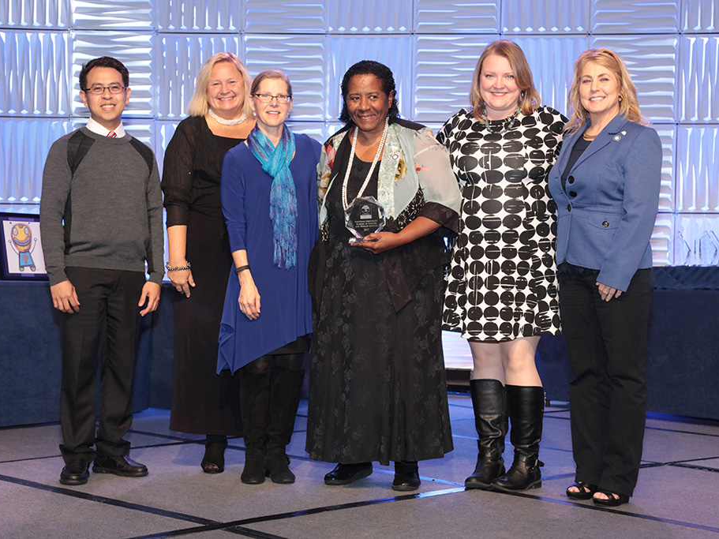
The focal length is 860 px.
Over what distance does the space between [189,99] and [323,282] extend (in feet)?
14.1

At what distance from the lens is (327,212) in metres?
3.27

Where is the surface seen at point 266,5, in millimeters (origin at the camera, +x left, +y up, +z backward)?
(779, 2211, -7175)

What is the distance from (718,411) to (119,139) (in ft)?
12.0

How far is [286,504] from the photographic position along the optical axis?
2933mm

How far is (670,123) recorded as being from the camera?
7224mm

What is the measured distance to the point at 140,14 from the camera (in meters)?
7.05

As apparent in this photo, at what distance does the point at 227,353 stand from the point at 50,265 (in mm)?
765

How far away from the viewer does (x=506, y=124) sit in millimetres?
3198

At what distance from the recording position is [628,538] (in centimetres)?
255

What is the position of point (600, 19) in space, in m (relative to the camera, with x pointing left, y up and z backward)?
(-2.00, 2.08, -7.18)

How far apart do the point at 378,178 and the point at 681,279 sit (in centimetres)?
303

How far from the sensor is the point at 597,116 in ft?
10.1

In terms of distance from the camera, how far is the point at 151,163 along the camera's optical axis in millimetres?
3590

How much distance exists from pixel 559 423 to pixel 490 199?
2.38 meters

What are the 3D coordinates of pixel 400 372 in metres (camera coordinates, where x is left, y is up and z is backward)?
(-0.15, -0.37, -3.14)

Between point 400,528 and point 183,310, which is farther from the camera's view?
point 183,310

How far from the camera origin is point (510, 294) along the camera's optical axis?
3.16 m

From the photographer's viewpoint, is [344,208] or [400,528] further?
[344,208]

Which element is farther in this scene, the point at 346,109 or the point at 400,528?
the point at 346,109

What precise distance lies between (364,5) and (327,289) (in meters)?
4.58
